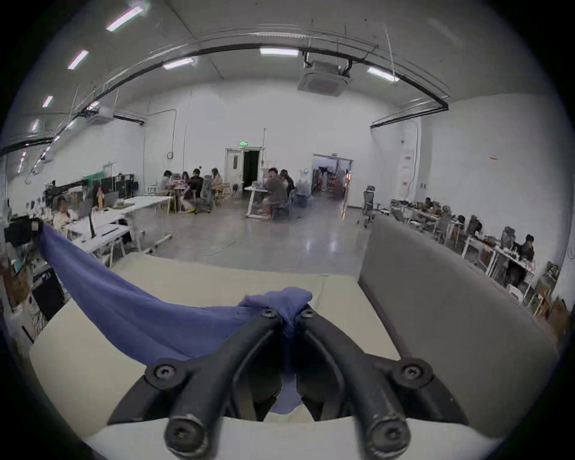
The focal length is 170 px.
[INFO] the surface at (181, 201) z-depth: 13.3 feet.
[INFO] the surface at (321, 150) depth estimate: 20.4 feet.
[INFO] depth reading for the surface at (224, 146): 19.5 feet.
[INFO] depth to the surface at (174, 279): 3.1 feet.
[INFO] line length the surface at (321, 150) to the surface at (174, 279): 21.9 feet.
